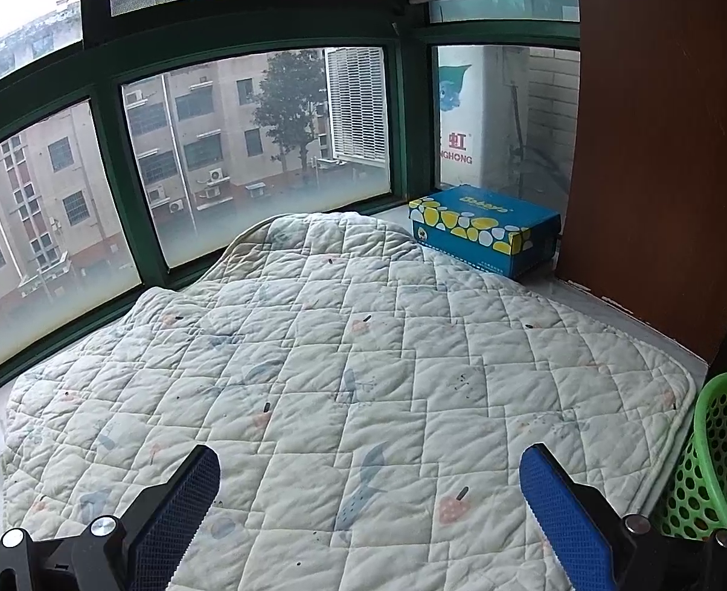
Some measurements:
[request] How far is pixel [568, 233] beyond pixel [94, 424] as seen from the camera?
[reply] 5.8 in
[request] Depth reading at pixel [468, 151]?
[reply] 39.8 in
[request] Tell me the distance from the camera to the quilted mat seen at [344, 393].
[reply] 14.9 in
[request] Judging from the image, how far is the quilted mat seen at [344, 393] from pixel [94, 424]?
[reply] 12.7 in
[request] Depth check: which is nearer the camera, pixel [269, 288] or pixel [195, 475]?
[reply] pixel [195, 475]
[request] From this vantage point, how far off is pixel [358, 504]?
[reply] 10.5 in
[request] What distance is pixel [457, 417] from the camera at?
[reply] 13.2 in
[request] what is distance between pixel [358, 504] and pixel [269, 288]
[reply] 15.3 in
